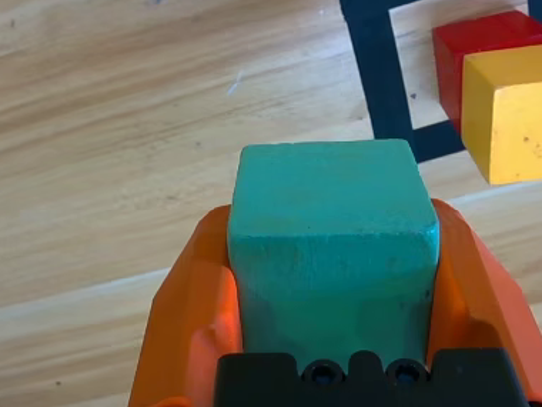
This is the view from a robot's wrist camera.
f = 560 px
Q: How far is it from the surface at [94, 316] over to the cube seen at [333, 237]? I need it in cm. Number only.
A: 28.0
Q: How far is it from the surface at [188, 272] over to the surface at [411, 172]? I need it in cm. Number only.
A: 5.2
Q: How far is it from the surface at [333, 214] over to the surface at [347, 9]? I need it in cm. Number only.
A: 16.9
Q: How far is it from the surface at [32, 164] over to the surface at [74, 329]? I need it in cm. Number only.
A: 11.6
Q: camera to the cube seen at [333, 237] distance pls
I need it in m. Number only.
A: 0.108
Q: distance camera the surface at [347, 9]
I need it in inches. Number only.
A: 10.0
